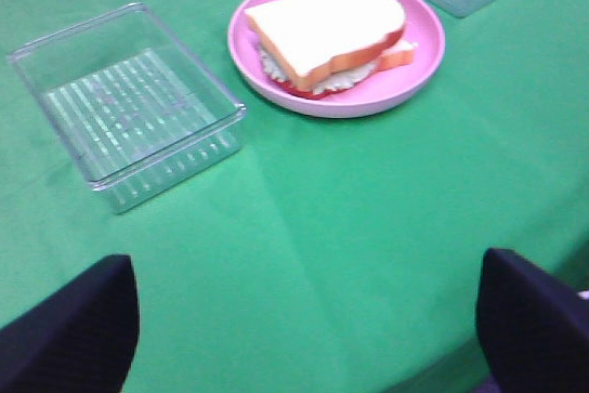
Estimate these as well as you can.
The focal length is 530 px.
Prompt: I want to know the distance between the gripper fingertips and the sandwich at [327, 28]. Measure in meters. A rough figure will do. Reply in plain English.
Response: The Euclidean distance from the gripper fingertips to the sandwich at [327, 28] is 0.40 m.

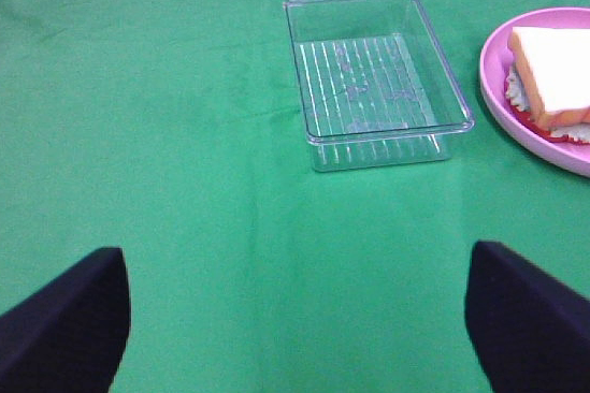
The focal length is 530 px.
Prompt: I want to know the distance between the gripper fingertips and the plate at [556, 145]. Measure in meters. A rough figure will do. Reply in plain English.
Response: The Euclidean distance from the gripper fingertips to the plate at [556, 145] is 0.40 m.

